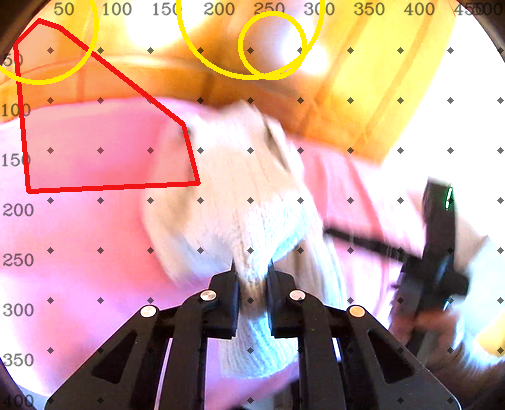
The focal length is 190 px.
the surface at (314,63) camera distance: 18.2 in
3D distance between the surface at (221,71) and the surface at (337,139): 21.3 in
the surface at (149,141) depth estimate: 11.4 in
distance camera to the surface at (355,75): 20.0 in
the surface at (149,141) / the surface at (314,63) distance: 21.1 in
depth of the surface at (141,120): 12.9 in
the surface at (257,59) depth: 17.0 in
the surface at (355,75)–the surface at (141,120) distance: 27.5 in
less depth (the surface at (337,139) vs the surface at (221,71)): the surface at (221,71)
